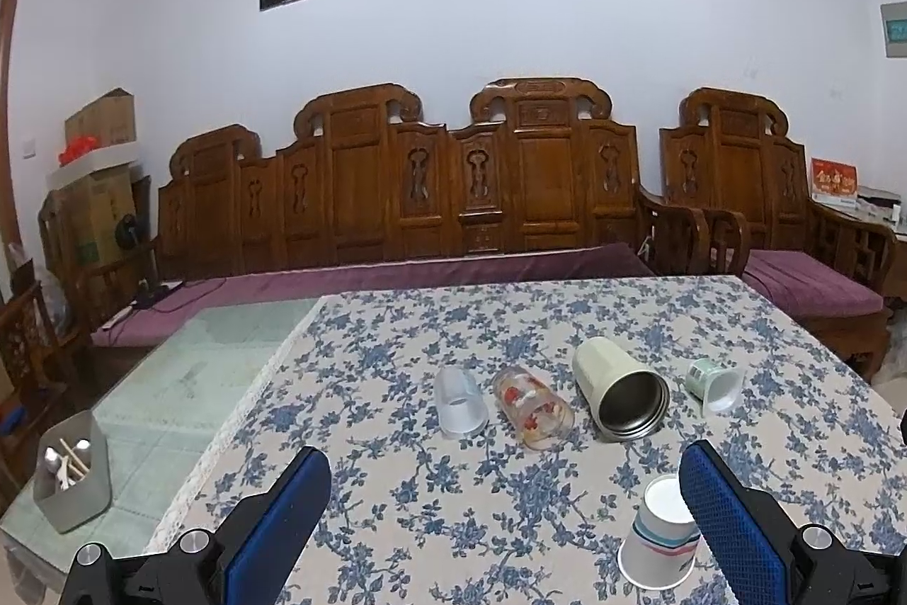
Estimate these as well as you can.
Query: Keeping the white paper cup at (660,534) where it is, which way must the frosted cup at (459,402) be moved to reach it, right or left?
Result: Right.
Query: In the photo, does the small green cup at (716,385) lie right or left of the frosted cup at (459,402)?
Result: Right.
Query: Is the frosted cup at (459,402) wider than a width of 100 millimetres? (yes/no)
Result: No.
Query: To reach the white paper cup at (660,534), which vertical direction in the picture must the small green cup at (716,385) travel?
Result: Down.
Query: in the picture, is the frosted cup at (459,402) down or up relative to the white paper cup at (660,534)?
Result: Up.
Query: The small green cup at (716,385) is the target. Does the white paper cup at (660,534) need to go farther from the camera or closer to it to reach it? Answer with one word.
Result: Farther.
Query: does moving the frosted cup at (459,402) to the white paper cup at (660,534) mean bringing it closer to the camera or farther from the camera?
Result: Closer.
